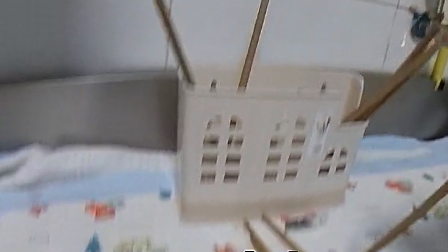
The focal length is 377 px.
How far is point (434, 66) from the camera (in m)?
0.594
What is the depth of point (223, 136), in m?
0.333
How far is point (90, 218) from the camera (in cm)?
34.6
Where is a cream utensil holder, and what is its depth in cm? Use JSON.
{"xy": [270, 146], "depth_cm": 35.3}
